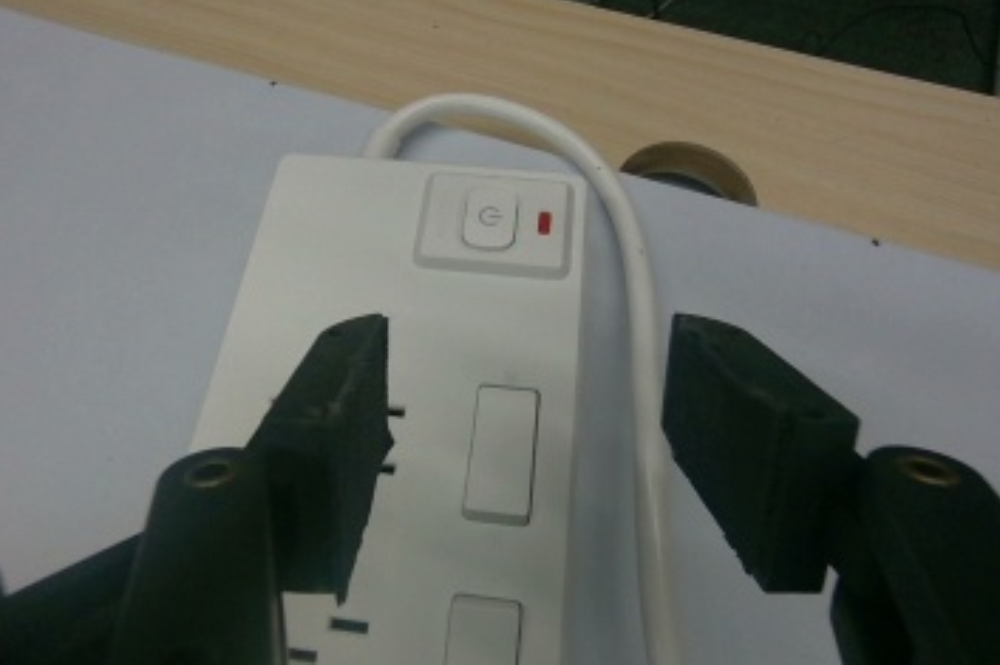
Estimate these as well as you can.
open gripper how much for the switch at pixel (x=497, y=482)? 1.4 centimeters.
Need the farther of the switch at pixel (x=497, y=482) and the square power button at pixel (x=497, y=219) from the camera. The square power button.
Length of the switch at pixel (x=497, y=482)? 2.9 centimeters.
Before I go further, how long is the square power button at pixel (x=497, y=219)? 3.8 centimeters.
